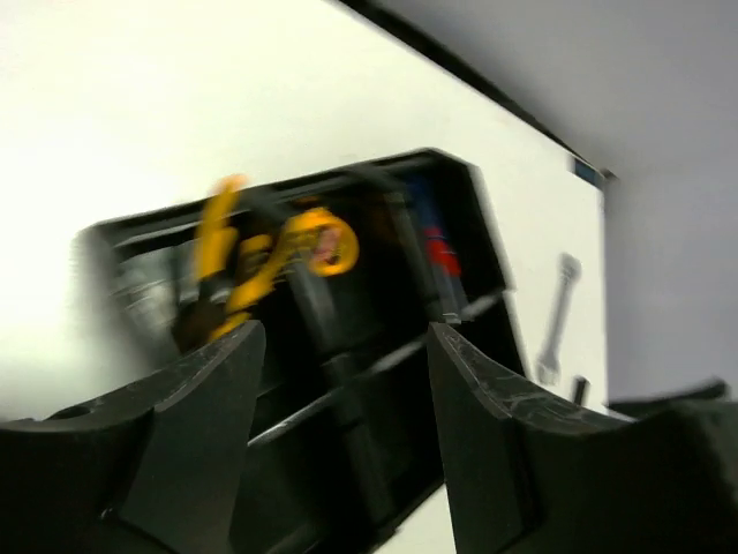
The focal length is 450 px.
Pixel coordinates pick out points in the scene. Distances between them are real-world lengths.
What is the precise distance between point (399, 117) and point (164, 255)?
31.7 centimetres

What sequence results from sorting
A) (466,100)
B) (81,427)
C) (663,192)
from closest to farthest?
(81,427) < (466,100) < (663,192)

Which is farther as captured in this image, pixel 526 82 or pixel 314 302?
pixel 526 82

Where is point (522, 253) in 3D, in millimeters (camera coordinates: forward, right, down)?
(663, 239, -41)

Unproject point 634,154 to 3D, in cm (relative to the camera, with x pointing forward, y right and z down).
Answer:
(80.4, 49.2, -22.8)

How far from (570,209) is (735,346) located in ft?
1.119

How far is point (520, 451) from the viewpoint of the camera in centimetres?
6.2

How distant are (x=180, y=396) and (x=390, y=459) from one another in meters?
0.427

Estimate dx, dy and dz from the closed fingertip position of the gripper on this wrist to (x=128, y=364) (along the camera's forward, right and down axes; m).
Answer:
(0.183, -0.166, 0.044)

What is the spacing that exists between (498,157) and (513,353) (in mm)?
293

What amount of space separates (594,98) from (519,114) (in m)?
0.109

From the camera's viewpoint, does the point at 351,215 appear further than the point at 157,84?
Yes

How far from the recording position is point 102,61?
338 mm

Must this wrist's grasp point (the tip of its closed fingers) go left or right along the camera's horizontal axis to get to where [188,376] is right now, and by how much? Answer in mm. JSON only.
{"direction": "left", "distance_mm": 31}

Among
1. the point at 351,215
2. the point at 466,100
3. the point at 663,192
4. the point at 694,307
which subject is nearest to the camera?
the point at 351,215

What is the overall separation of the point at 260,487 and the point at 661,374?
748 millimetres

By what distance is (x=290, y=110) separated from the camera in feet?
1.435

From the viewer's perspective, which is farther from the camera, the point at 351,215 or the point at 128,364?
the point at 351,215

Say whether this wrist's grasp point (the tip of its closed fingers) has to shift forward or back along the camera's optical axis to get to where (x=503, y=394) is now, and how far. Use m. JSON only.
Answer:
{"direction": "back", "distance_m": 0.064}

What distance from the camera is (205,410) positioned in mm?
97

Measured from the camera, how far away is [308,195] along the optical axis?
1.282ft

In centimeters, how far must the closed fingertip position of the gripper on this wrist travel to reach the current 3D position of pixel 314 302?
19.2

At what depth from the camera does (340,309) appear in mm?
447

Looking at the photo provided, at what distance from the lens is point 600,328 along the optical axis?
794 mm

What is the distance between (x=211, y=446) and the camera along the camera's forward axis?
10.1 cm

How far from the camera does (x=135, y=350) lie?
1.100 ft

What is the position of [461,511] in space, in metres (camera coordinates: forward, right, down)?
(0.101, 0.023, 0.051)
